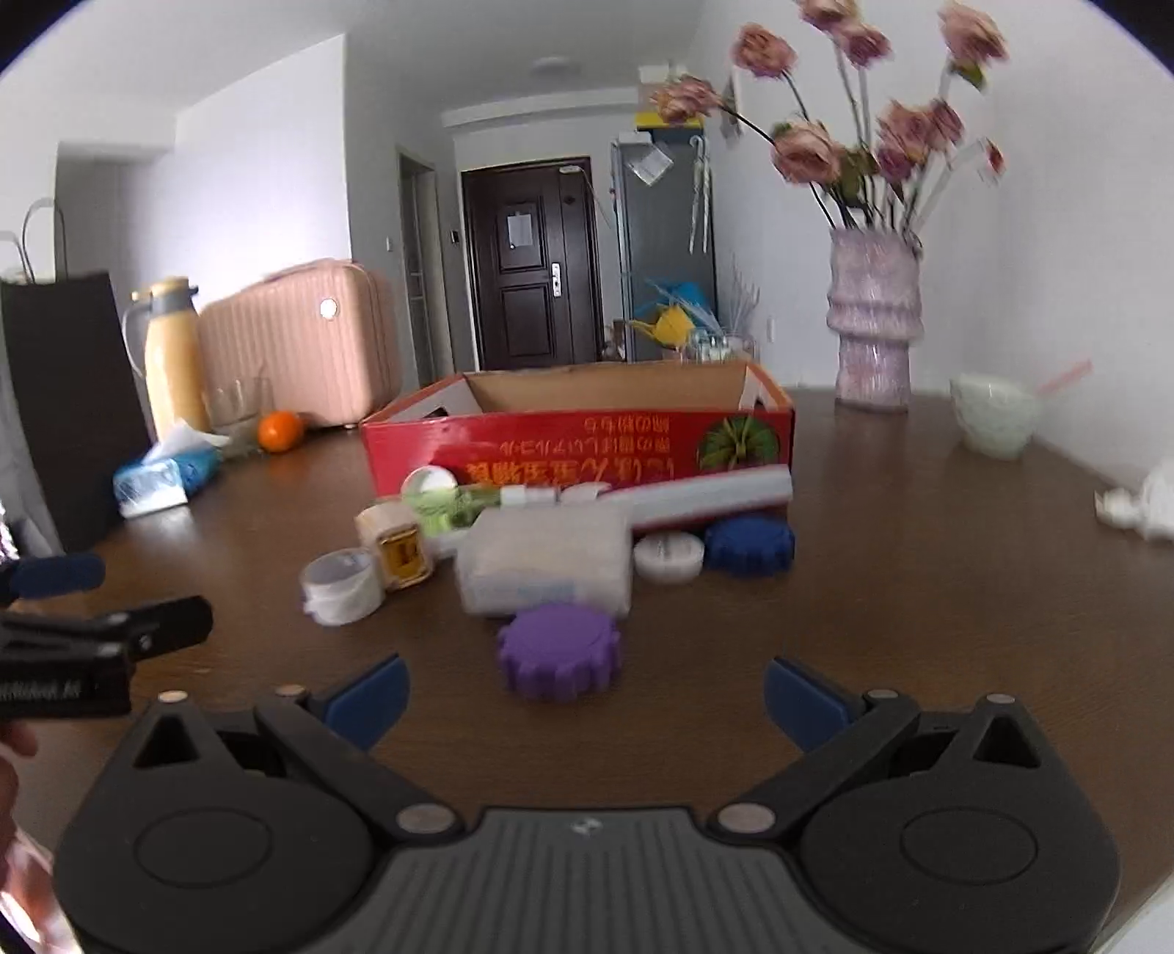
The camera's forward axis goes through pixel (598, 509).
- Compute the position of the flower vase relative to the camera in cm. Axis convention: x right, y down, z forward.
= (35.1, -25.6, 57.6)
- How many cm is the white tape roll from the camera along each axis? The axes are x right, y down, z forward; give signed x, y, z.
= (-12.9, 3.0, 26.6)
